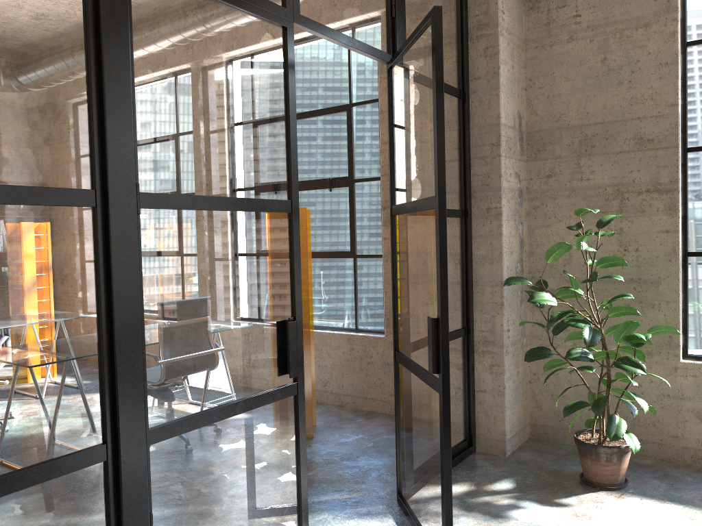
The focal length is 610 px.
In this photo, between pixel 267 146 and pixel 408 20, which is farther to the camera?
pixel 408 20

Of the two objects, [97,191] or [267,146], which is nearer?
[97,191]

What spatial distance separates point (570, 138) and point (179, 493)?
10.5ft

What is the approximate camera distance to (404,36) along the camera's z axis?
321 cm

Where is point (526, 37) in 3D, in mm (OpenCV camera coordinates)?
(1183, -1519, 4089)

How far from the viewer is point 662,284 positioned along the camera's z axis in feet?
12.1

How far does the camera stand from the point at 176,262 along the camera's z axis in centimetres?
203

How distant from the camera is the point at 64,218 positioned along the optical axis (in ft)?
5.63

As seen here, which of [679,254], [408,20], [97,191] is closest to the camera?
[97,191]

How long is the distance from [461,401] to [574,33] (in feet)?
8.11

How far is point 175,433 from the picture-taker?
202 centimetres

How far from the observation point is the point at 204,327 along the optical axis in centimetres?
213

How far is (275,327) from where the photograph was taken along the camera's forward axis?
244 cm

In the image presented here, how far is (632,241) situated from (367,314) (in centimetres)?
212

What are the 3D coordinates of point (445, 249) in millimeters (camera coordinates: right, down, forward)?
(375, -53, 2404)

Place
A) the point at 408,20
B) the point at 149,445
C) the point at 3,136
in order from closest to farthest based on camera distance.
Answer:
the point at 3,136
the point at 149,445
the point at 408,20

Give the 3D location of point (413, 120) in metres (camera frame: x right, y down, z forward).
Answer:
(0.28, -0.64, 2.75)

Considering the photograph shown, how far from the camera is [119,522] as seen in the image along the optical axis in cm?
184

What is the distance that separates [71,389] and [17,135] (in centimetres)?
72

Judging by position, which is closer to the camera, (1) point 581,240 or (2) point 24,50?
(2) point 24,50

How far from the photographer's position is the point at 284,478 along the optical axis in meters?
2.48

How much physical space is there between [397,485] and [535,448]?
124 cm

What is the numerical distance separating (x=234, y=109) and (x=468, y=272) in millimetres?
2120
